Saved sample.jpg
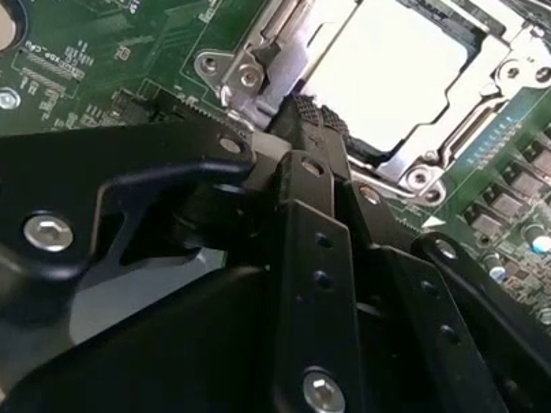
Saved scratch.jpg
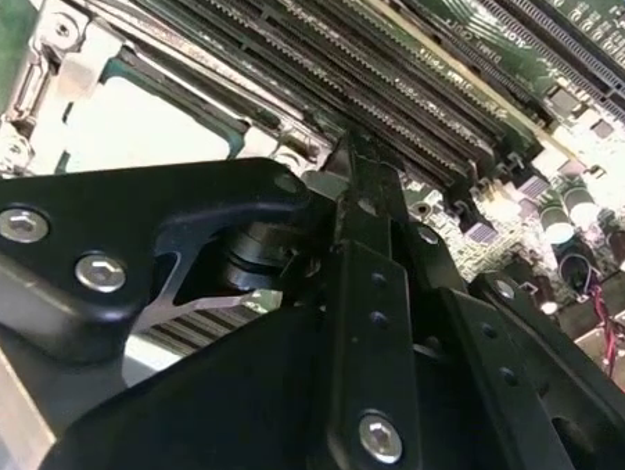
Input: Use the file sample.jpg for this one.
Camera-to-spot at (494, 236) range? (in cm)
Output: 21.1 centimeters
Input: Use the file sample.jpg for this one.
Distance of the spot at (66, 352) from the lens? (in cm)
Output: 6.4 centimeters
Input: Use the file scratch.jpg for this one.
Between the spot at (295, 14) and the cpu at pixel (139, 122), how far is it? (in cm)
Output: 5.4 centimeters
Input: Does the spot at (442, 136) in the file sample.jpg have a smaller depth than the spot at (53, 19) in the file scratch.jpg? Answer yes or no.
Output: no
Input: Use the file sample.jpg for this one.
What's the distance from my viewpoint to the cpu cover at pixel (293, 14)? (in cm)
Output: 15.7 centimeters
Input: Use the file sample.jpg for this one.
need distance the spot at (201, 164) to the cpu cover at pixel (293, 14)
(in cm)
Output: 7.8 centimeters
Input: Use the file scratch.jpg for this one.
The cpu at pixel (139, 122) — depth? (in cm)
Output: 15.4 centimeters
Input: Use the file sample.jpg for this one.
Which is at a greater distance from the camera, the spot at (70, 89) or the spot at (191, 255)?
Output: the spot at (70, 89)
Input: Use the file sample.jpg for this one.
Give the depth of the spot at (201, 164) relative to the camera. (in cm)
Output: 10.0 centimeters
